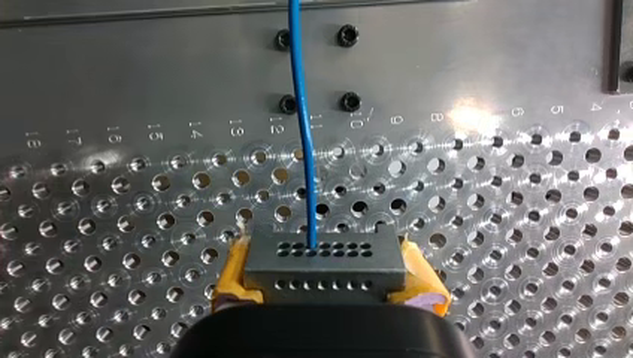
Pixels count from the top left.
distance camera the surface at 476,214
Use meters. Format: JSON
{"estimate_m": 0.235}

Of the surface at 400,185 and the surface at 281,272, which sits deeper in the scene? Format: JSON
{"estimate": "surface at 400,185"}

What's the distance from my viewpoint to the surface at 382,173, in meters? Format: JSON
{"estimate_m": 0.230}

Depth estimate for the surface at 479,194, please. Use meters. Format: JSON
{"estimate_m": 0.233}

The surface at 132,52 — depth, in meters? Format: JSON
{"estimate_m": 0.216}

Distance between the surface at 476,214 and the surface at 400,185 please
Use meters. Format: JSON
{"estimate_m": 0.043}

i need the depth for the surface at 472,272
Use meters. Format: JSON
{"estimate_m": 0.247}

